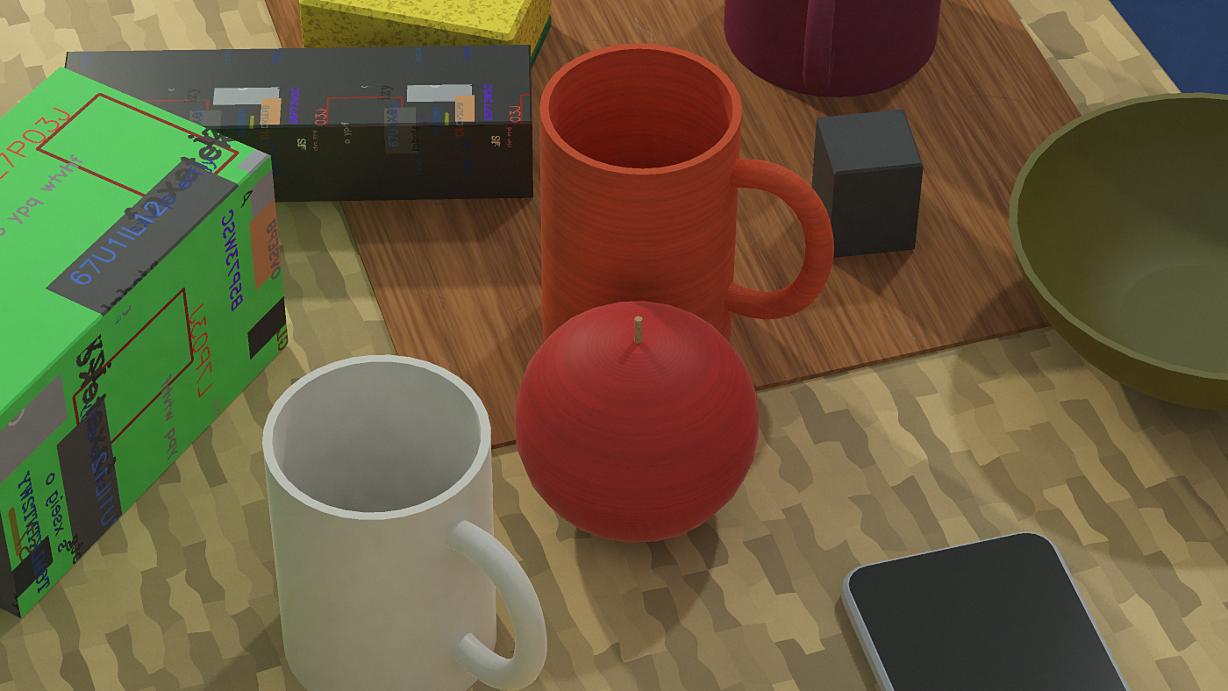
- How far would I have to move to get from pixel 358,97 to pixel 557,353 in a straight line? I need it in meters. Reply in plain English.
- Approximately 0.183 metres.
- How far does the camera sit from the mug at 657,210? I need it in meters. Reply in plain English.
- That's 1.044 metres.
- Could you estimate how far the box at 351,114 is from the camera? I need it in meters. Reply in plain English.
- About 1.152 metres from the camera.
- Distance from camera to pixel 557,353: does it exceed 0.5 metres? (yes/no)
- yes
